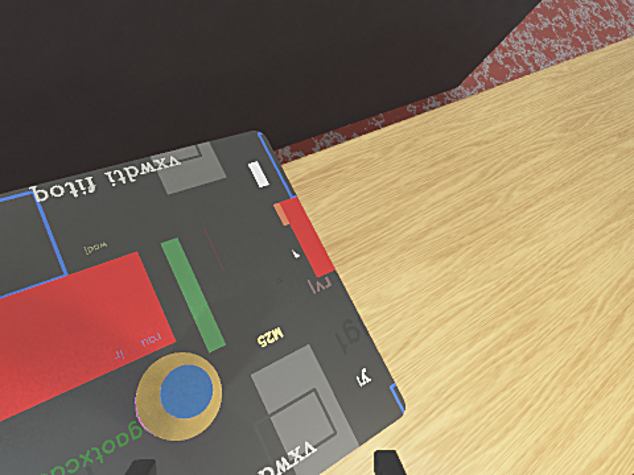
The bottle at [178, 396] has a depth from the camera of 25.6 cm.
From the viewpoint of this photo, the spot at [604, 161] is 74.6 cm away.
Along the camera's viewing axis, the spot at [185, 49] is 77.0 cm out.
